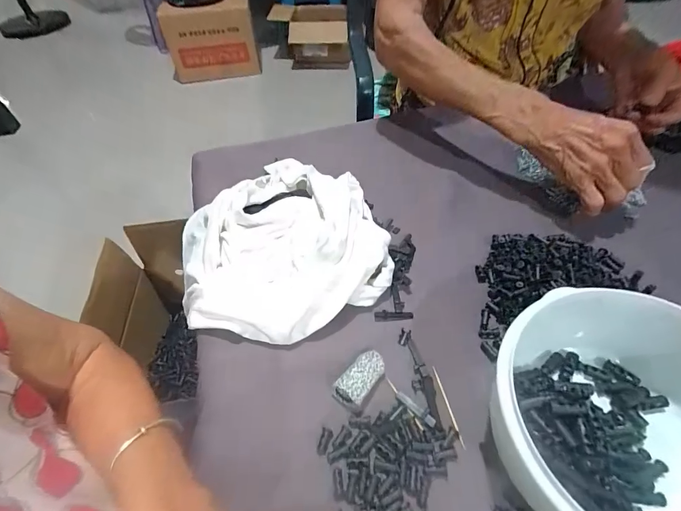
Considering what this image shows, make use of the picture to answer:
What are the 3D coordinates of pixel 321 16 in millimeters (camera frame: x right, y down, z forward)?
(-86, -1105, 1655)

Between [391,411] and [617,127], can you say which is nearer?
[391,411]

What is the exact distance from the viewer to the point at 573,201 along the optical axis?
39.7 centimetres

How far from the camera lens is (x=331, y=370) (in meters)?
0.304

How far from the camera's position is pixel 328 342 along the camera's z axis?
320mm

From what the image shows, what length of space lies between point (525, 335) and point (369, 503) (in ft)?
0.536

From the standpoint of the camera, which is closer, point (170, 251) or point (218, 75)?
point (170, 251)

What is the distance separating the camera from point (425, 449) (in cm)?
25.8

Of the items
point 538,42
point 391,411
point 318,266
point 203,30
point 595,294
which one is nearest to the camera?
point 595,294

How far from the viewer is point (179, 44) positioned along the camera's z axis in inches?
67.59

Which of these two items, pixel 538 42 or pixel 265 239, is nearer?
pixel 265 239

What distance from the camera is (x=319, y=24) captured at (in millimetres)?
1635

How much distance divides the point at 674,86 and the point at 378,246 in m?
0.391

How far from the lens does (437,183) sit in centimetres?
44.2

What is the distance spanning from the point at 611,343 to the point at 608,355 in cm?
1.6

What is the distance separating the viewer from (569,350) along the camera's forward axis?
0.290 metres

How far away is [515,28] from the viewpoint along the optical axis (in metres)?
0.490

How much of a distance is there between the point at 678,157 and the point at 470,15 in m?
0.317

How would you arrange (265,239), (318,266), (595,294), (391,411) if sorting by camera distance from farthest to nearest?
(265,239) → (318,266) → (391,411) → (595,294)

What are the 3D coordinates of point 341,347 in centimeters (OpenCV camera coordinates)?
(0.1, 8.2, 31.7)

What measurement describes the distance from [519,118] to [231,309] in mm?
344

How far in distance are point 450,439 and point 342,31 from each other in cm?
174.4

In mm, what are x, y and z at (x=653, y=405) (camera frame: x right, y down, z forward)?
(230, 110, 263)
